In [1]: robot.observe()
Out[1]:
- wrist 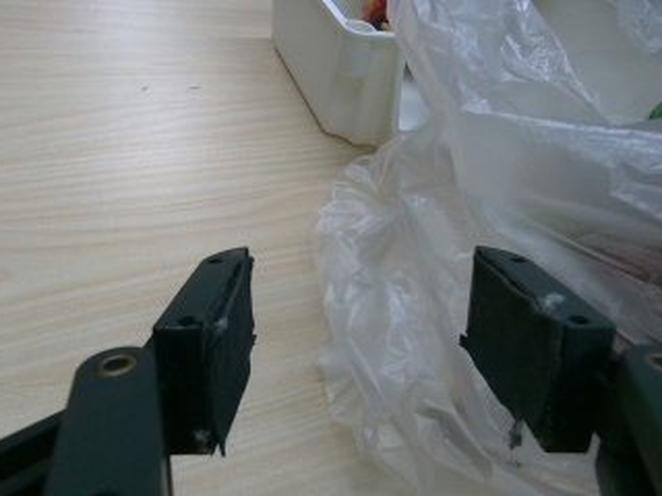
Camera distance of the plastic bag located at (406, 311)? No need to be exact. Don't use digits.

Eighteen centimetres

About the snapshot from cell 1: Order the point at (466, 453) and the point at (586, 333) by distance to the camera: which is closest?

The point at (586, 333)

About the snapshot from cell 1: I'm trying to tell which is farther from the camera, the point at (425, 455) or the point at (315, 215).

The point at (315, 215)

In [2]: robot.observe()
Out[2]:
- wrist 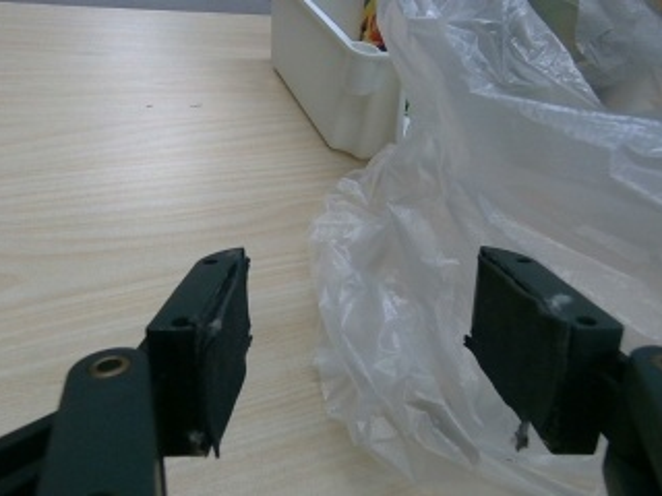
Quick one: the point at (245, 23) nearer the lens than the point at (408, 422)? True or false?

False

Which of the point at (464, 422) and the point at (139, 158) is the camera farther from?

The point at (139, 158)

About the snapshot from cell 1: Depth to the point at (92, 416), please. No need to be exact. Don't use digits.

Six centimetres

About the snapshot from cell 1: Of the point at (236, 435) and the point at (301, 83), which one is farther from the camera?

The point at (301, 83)

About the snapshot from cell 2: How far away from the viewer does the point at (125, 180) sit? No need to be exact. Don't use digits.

Twenty-six centimetres

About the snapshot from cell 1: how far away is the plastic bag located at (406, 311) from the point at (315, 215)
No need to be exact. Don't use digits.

Nine centimetres

